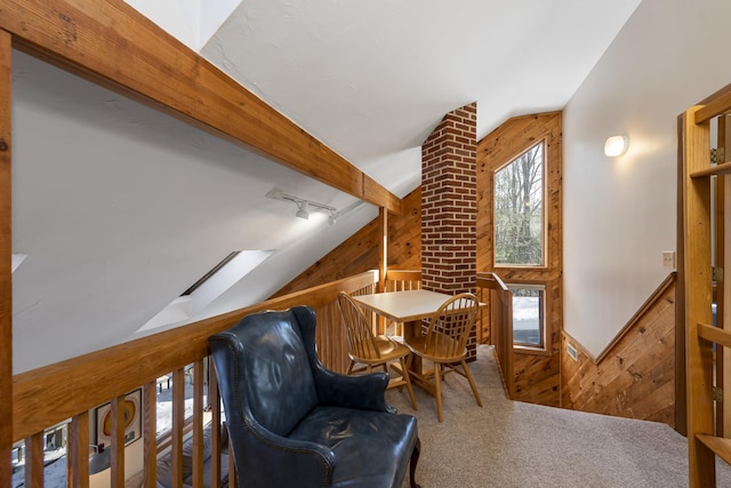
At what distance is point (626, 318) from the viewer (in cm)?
288

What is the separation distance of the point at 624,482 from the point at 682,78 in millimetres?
2735

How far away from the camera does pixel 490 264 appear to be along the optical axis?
4.95m

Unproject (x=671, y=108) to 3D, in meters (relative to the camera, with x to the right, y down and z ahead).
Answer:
(2.36, -1.05, 2.38)

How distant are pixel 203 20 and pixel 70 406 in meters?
1.34

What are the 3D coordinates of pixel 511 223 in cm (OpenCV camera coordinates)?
(234, -33, 496)

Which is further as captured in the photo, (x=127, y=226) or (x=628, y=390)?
(x=628, y=390)

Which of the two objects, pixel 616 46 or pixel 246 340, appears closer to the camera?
pixel 246 340

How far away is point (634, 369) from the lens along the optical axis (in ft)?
8.59

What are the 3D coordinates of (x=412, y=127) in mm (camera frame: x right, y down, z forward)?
(451, -1108, 2932)

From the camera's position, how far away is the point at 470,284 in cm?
336

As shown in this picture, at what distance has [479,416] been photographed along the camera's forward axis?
229 centimetres

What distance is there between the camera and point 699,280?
122cm

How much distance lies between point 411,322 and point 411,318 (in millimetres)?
581

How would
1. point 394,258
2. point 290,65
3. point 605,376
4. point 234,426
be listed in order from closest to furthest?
point 234,426, point 290,65, point 605,376, point 394,258

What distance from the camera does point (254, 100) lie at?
1.47 meters

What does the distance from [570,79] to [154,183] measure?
462 cm

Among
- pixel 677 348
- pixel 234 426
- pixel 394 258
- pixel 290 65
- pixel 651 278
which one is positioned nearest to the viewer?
pixel 234 426

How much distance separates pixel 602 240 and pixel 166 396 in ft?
18.3

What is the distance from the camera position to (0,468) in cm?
66

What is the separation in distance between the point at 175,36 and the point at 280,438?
1487 millimetres

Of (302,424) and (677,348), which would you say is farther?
(677,348)

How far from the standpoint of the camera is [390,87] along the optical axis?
2076 mm
